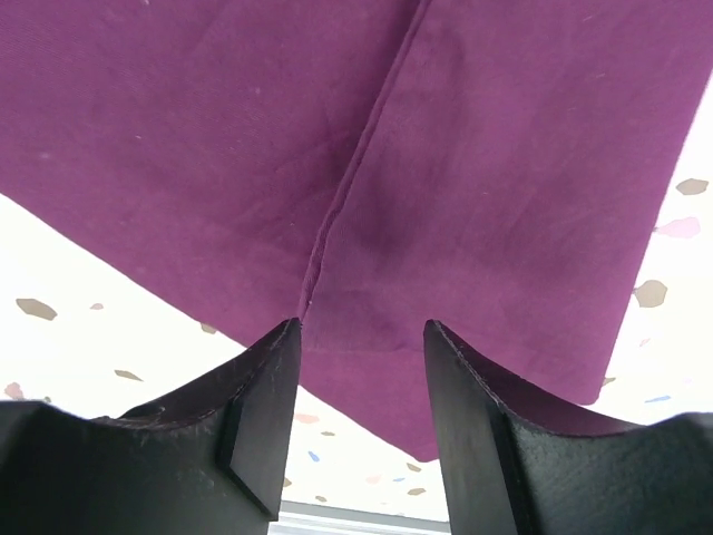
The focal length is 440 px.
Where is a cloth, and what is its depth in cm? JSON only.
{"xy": [273, 161], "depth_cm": 15.7}
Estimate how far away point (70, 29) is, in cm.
13.1
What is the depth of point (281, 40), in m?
0.133
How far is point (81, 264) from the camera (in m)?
0.195
